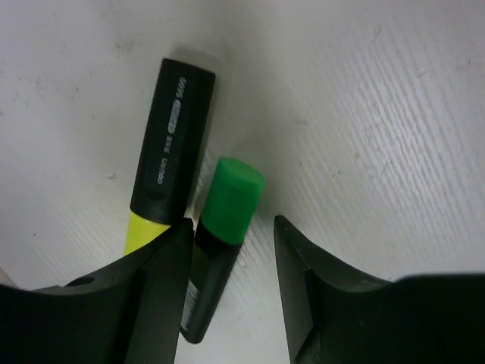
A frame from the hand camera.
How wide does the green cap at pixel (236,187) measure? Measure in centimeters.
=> 2.1 centimetres
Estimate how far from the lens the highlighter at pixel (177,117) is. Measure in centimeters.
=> 12.5 centimetres
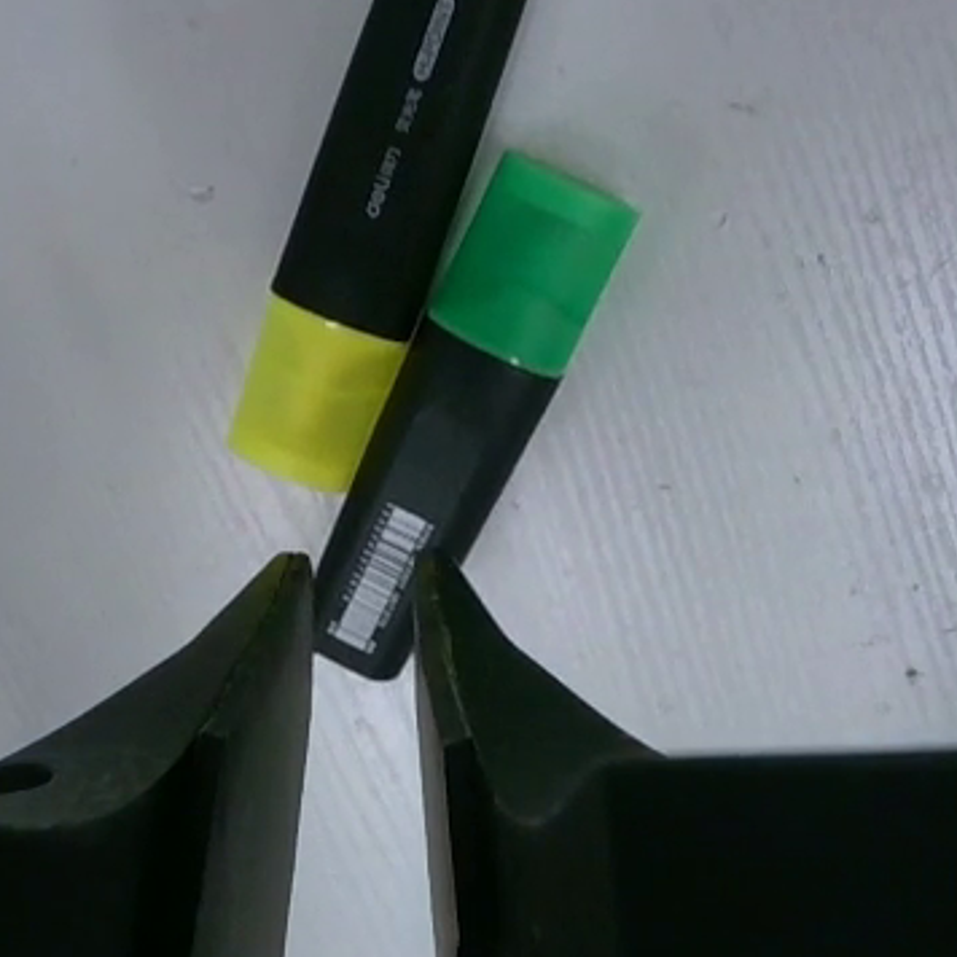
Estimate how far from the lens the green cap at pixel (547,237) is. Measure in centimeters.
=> 17.6 centimetres
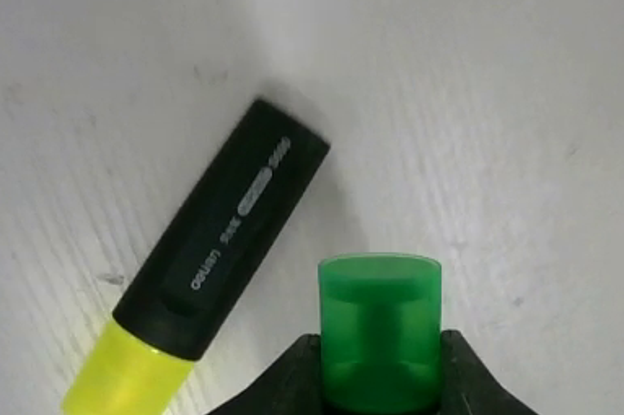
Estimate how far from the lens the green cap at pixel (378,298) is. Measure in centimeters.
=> 12.4 centimetres
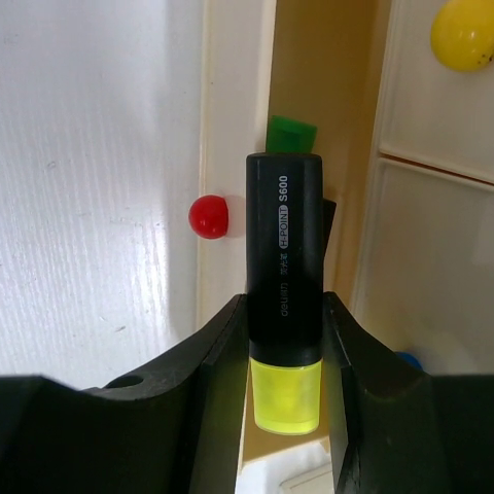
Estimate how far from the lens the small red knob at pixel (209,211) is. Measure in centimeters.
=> 17.1 centimetres
